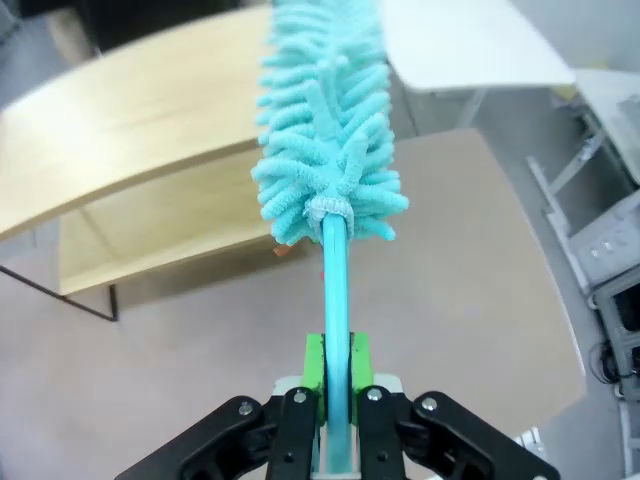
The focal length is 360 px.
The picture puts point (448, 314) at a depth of 22.3 inches.
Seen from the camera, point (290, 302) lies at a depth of 22.6 inches.
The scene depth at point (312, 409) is 3.9 inches.
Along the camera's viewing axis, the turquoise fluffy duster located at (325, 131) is 5.7 inches out.
